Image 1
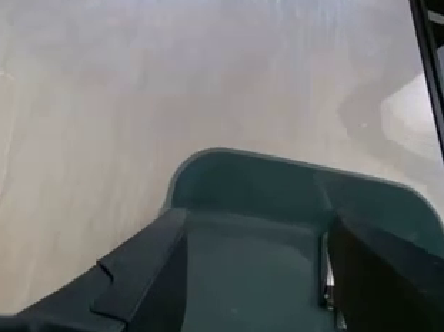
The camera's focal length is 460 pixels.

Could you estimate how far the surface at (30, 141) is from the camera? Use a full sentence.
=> From the viewpoint of this photo, the surface at (30, 141) is 24.1 centimetres away.
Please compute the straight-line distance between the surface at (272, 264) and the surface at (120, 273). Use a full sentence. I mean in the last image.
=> The straight-line distance between the surface at (272, 264) and the surface at (120, 273) is 20.1 centimetres.
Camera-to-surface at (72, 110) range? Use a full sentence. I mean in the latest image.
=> The z-distance from the camera to the surface at (72, 110) is 25.7 centimetres.
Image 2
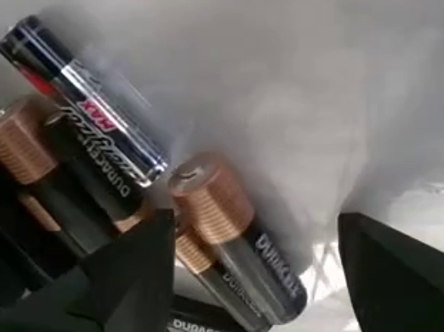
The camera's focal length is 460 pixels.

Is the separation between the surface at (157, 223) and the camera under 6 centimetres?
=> No
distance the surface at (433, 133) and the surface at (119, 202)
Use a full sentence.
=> The straight-line distance between the surface at (433, 133) and the surface at (119, 202) is 7.0 centimetres.
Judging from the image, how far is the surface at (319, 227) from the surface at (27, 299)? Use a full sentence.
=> Going straight from the surface at (319, 227) to the surface at (27, 299) covers 7.4 centimetres.
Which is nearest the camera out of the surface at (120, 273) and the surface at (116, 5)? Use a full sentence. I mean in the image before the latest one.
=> Of the surface at (120, 273) and the surface at (116, 5), the camera is closer to the surface at (120, 273).
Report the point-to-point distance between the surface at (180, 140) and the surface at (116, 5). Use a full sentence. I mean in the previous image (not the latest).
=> distance from the surface at (180, 140) to the surface at (116, 5) is roughly 10.3 centimetres
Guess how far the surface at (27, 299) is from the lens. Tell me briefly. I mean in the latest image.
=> The depth at the surface at (27, 299) is 6.4 centimetres.
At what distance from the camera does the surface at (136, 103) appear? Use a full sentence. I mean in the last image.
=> From the lens, the surface at (136, 103) is about 10.5 centimetres away.
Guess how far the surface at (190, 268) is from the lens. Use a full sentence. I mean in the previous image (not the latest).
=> Along the camera's viewing axis, the surface at (190, 268) is 24.5 centimetres out.
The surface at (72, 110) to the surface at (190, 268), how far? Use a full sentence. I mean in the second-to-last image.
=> The distance separating the surface at (72, 110) and the surface at (190, 268) is roughly 11.0 centimetres.
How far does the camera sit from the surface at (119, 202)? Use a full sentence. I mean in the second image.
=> The estimated depth of the surface at (119, 202) from the camera is 11.0 centimetres.
